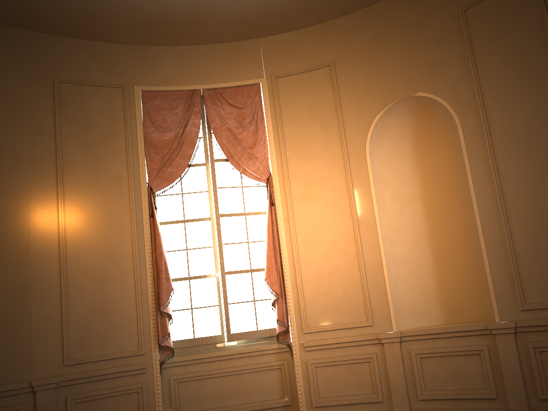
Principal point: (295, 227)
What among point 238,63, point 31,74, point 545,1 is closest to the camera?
point 545,1

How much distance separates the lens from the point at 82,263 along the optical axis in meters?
4.53

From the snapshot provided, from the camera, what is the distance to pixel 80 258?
178 inches

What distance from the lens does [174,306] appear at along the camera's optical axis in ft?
16.3

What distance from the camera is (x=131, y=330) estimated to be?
15.0 ft

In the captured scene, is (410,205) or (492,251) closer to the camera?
(492,251)

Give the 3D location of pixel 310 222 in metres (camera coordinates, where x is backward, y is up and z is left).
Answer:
(-4.93, 0.05, -0.15)

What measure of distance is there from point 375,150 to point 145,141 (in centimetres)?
242

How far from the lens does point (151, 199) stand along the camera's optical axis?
4.92 metres

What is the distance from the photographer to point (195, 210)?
5.19 metres

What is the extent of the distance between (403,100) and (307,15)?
4.58ft

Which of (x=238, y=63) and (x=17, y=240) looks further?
(x=238, y=63)

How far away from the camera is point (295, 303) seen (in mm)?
4826

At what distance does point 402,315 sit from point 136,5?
3971 mm

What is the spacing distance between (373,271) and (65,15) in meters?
3.90

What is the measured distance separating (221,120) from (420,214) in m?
2.38

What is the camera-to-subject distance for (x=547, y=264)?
384 cm

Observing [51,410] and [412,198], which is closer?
[51,410]

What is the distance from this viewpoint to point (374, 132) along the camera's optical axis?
4908mm

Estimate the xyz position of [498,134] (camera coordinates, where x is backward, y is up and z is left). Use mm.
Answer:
(-4165, 819, -1778)

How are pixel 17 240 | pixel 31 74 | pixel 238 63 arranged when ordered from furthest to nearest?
1. pixel 238 63
2. pixel 31 74
3. pixel 17 240

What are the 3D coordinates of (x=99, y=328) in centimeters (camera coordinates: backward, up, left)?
(-447, -96, 185)

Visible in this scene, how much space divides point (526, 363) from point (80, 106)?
4813 mm
